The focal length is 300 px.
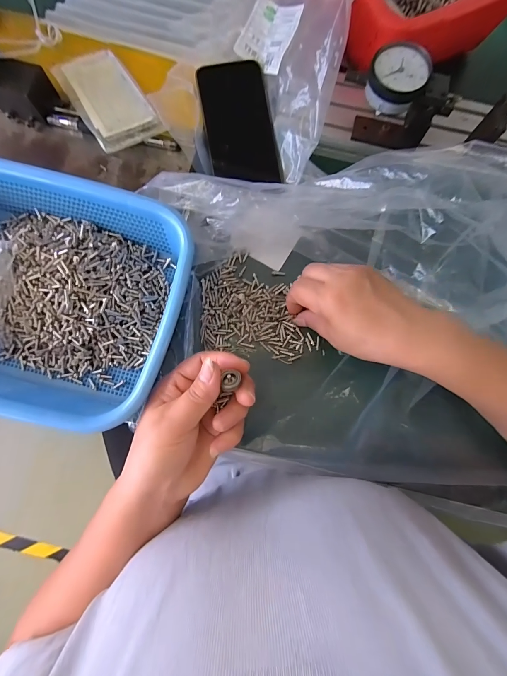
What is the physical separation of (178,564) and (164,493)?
1.88 inches

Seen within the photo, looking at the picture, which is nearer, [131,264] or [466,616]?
[466,616]

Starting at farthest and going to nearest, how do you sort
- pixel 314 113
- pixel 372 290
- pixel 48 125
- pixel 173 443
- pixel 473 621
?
1. pixel 48 125
2. pixel 314 113
3. pixel 372 290
4. pixel 173 443
5. pixel 473 621

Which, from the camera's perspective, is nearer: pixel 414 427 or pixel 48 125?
pixel 414 427

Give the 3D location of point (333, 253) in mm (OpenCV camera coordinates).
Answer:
(85, -90, 321)

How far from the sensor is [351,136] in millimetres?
340

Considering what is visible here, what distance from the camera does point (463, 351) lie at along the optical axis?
24.6 centimetres

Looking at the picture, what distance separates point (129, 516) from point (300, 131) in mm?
400

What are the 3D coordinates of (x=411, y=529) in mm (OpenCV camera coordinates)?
(106, 129, 202)

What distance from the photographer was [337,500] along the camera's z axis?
0.226 meters

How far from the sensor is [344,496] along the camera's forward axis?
0.758 feet

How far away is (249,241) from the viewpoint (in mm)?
334

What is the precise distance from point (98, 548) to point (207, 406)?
14.8 centimetres

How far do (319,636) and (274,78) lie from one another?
479 millimetres

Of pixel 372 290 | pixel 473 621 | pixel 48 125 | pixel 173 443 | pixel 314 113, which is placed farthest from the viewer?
pixel 48 125

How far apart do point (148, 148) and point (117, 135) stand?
0.118 feet

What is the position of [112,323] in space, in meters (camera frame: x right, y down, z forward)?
(-0.140, -0.014, 0.298)

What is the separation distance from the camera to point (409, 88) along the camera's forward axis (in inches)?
10.91

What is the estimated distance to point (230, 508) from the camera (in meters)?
0.254

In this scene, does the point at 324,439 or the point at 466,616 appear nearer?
the point at 466,616

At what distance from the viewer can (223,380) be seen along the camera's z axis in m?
0.238

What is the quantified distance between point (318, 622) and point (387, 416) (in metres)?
0.175

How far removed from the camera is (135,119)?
0.327 metres
